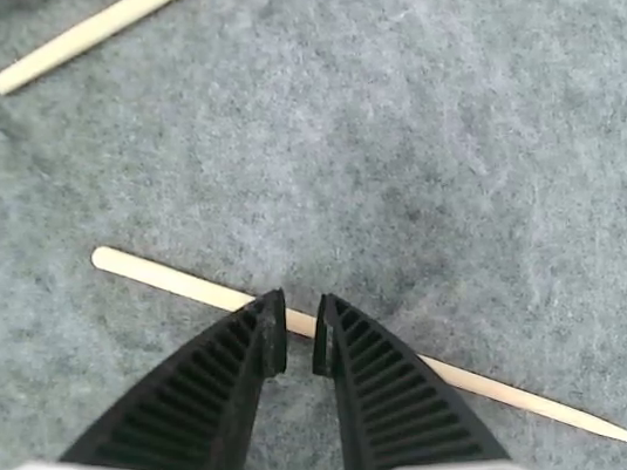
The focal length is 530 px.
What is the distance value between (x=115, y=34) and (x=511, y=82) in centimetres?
13.4

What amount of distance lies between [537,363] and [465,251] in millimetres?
46

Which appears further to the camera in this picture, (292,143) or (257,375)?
(292,143)

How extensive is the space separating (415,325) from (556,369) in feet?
0.19

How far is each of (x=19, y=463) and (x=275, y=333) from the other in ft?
0.22

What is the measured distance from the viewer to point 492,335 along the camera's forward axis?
0.17m

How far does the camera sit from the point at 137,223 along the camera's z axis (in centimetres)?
13.9

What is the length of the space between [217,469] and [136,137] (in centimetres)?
9.2

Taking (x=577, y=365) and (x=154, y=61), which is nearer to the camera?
(x=154, y=61)

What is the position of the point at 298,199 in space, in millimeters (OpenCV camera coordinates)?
(-4, -10, 156)

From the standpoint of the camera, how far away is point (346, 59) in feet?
0.55

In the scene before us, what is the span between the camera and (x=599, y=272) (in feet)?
0.64

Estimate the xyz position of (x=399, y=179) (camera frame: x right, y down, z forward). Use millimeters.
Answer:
(28, -18, 169)

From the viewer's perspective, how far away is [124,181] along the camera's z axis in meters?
0.14

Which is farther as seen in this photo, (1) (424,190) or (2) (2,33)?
(1) (424,190)

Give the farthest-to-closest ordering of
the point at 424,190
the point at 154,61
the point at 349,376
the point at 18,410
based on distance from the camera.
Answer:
the point at 424,190
the point at 154,61
the point at 18,410
the point at 349,376

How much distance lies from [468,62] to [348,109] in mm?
52

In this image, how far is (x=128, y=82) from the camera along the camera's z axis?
0.14 meters

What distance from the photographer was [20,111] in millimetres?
133

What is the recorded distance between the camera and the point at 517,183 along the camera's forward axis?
7.31 inches

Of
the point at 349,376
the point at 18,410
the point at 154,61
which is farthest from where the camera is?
the point at 154,61

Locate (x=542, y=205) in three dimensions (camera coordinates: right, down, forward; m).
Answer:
(0.082, -0.011, 0.188)

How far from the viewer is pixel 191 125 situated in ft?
0.48
